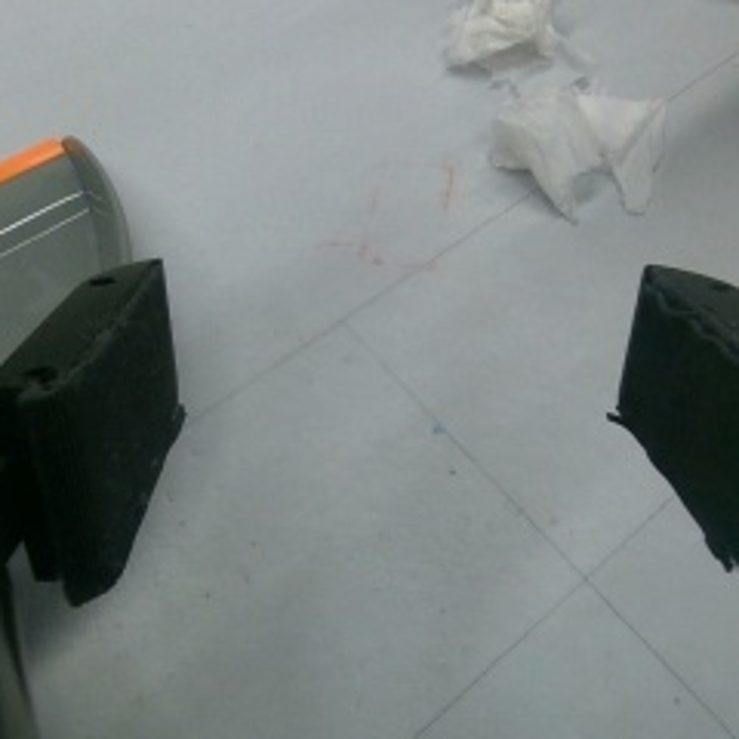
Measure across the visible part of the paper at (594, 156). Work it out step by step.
Real size ≈ 5.3 cm
Edge pixels: (494, 140), (655, 167)
Size in the image = √((655 − 494)² + (167 − 140)²) = 163 px
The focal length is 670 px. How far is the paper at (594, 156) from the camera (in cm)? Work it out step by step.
Depth = focal length × real size / size in the image = 670 × 5.3 / 163 = 21.8 cm
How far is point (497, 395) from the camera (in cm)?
17.8
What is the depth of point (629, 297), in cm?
19.2
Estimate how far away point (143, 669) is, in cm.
14.9
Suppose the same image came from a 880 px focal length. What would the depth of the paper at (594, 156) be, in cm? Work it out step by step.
Depth = focal length × real size / size in the image = 880 × 5.3 / 163 = 28.6 cm
